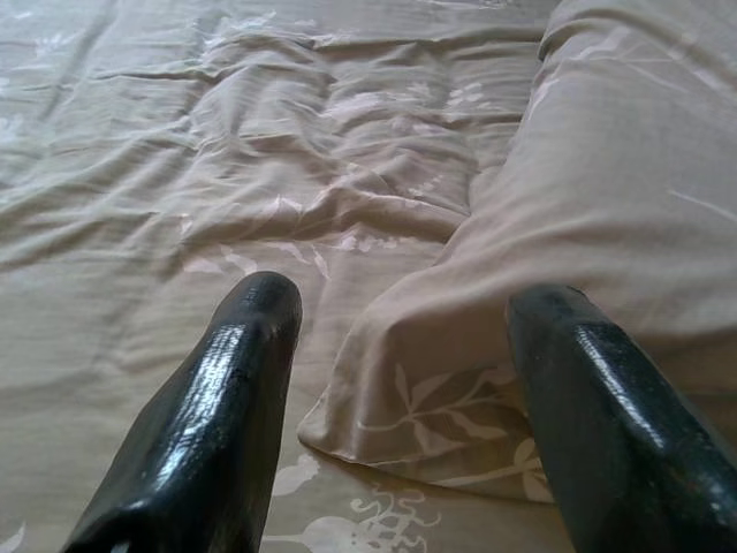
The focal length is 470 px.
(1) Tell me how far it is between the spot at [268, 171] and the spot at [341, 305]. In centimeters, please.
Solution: 16.7 centimeters
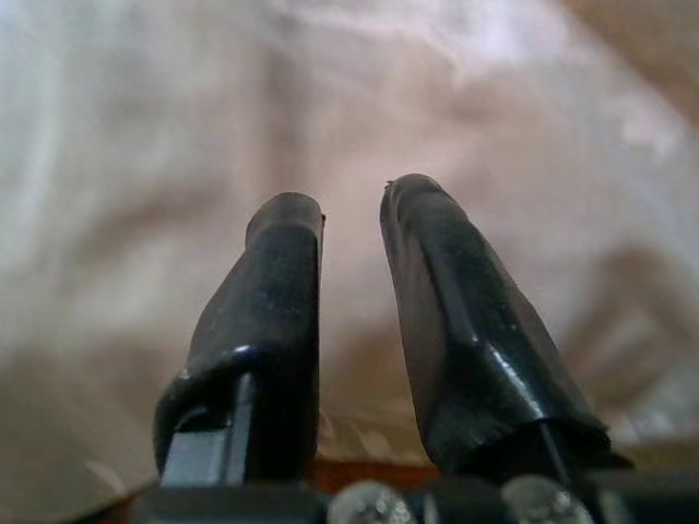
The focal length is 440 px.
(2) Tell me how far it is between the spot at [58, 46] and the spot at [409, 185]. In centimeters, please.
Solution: 10.9 centimeters
